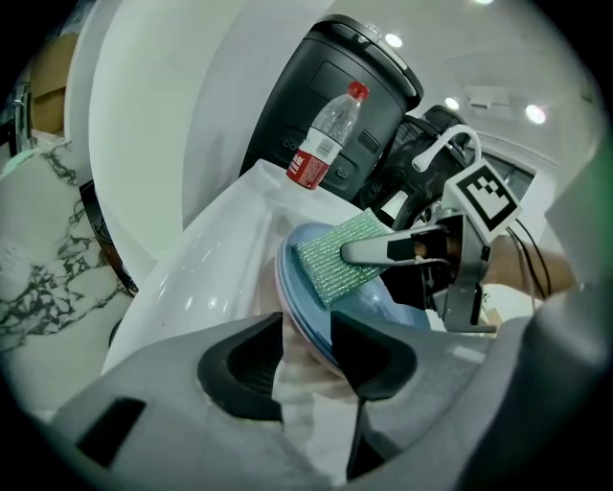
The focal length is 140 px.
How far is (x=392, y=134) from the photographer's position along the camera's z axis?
19.02 inches

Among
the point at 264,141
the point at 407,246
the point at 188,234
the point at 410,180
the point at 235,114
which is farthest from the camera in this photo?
the point at 410,180

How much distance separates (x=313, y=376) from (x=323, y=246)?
13.7cm

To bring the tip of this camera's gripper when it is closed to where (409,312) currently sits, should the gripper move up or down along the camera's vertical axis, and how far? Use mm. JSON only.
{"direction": "down", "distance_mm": 43}

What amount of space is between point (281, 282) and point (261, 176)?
21.0 cm

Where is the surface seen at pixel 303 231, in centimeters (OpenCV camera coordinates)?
(-0.4, -1.6, 20.8)

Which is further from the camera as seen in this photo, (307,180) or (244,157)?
(244,157)

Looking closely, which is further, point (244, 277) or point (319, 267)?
point (319, 267)

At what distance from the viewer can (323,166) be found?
217 mm

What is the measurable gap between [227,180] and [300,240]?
0.219 metres

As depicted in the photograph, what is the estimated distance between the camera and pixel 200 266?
3.61 inches

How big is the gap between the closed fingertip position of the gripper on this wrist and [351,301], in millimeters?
79

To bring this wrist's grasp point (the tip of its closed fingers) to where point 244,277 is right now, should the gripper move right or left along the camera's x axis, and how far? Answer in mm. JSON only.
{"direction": "left", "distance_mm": 59}

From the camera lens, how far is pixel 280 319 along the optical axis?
8.4 centimetres

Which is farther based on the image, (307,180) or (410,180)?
(410,180)

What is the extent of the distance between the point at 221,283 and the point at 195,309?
2.7 cm

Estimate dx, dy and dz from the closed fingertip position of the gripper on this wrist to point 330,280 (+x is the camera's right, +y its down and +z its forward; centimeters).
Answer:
(2.2, -0.8, 5.9)

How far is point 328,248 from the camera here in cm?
17.9

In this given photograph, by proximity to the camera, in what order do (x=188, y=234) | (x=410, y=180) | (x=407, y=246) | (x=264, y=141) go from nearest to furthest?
1. (x=188, y=234)
2. (x=407, y=246)
3. (x=264, y=141)
4. (x=410, y=180)

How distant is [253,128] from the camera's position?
26.0cm

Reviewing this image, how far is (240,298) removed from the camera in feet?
0.329

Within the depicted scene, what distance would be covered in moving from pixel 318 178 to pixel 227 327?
0.236 meters

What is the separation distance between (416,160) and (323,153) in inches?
6.66

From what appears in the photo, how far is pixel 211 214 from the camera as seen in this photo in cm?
12.3

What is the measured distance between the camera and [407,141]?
58.0 centimetres

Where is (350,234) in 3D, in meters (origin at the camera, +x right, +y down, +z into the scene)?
(0.055, -0.010, 0.177)

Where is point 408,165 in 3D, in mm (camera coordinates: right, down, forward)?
(569, -430, 649)
